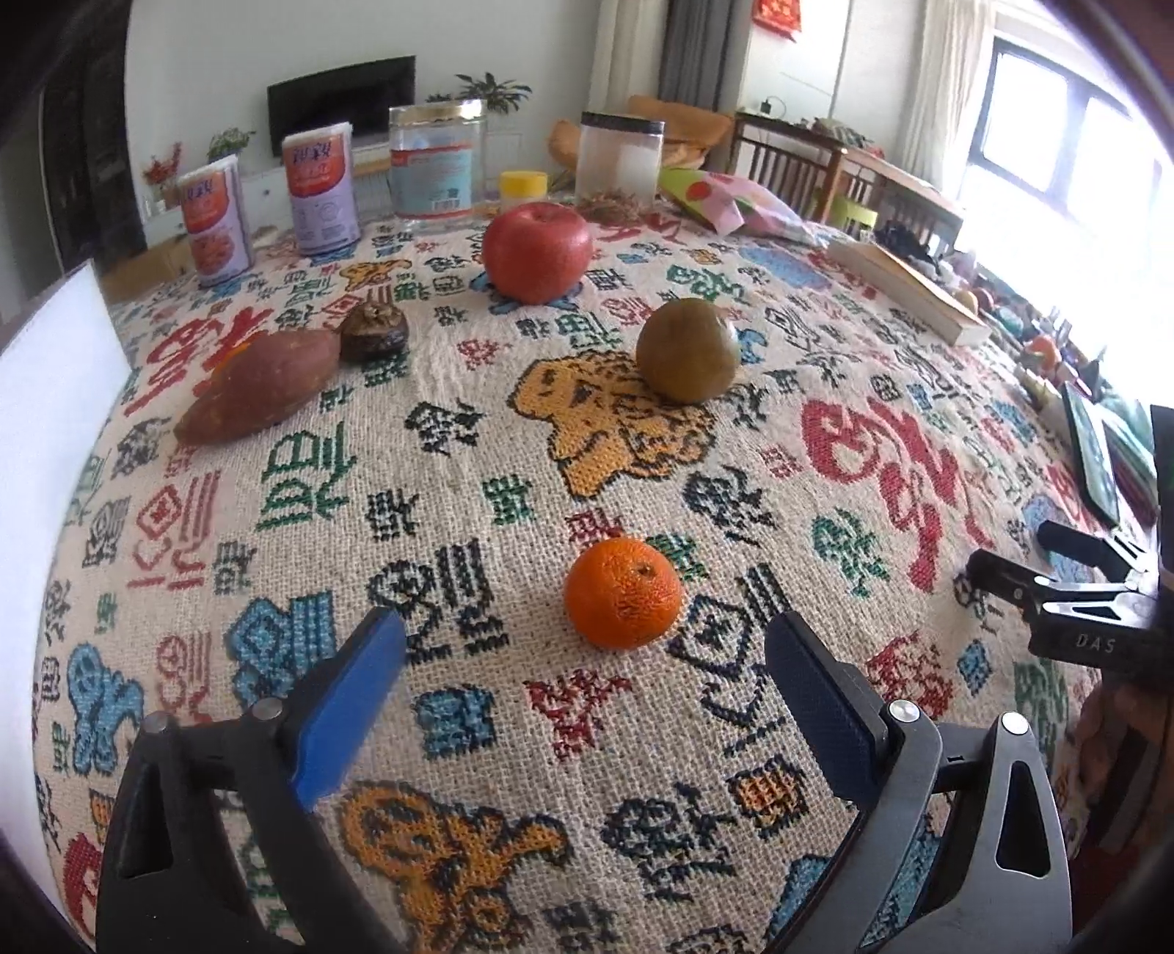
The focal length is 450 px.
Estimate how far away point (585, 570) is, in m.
0.12
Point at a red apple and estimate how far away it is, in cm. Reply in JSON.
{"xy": [538, 252], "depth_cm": 22.8}
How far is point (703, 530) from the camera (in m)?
0.16
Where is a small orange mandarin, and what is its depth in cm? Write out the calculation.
Location: (624, 591)
Endpoints: (569, 619), (674, 567)
Apparent size = √((674 - 569)² + (619 - 567)²) = 117 px
True size ≈ 3.3 cm
Depth = focal length × true size / apparent size = 450 × 3.3 / 117 = 12.7 cm
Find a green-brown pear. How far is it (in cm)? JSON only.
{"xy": [687, 349], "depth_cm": 18.3}
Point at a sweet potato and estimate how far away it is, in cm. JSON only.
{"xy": [259, 386], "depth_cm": 15.7}
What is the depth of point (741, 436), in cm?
19.8
